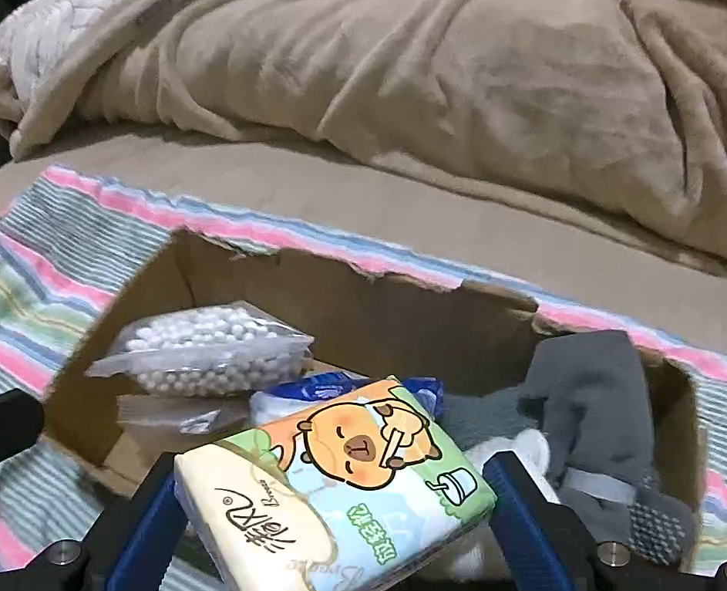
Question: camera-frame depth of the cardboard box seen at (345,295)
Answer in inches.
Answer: I'd estimate 8.5 inches.

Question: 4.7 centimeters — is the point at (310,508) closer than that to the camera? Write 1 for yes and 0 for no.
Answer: 0

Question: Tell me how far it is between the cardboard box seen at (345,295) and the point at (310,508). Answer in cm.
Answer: Somewhere around 13.0 centimeters.

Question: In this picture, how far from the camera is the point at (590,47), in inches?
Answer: Its depth is about 12.9 inches.

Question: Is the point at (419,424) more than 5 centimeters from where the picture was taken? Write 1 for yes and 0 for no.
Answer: 1

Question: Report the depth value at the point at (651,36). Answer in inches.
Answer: Roughly 12.6 inches.

